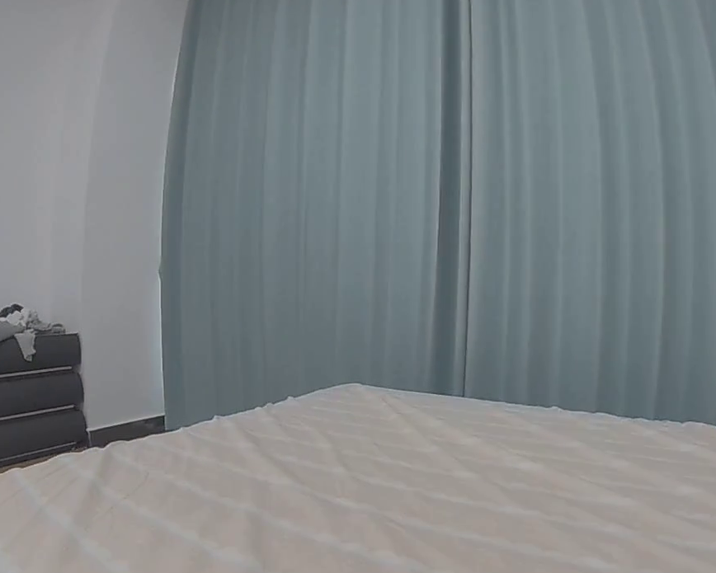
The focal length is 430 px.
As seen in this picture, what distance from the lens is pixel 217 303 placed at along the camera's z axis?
1946 mm

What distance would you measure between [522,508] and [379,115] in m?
1.494

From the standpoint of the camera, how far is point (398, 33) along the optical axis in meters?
1.606

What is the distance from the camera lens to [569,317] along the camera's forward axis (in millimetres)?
1216

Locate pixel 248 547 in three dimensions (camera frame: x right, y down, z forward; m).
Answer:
(-0.100, 0.223, 0.322)

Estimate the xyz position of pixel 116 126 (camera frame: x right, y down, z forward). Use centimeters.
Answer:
(-119.6, -84.6, 200.7)

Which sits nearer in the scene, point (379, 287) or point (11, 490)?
point (11, 490)

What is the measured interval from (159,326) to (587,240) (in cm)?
201.8

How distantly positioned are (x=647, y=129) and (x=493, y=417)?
1.027 meters

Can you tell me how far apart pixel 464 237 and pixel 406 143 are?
410 millimetres

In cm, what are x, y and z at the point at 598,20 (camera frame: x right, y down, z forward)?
(77.3, -93.4, 124.4)

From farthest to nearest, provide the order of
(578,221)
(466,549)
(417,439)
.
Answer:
(578,221) → (417,439) → (466,549)

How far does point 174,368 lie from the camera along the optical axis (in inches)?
82.33

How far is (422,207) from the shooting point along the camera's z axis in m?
1.477

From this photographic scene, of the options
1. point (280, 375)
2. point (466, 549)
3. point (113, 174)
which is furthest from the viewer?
point (113, 174)

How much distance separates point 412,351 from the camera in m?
1.434

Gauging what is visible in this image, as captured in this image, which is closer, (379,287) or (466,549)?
(466,549)

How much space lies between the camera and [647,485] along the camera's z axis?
1.457 feet

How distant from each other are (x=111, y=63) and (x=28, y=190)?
2.481 ft

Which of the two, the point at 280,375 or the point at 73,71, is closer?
the point at 280,375

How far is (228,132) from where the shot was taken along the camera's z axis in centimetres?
201.5

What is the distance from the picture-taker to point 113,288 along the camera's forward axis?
1975 mm

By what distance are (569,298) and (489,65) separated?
33.29 inches
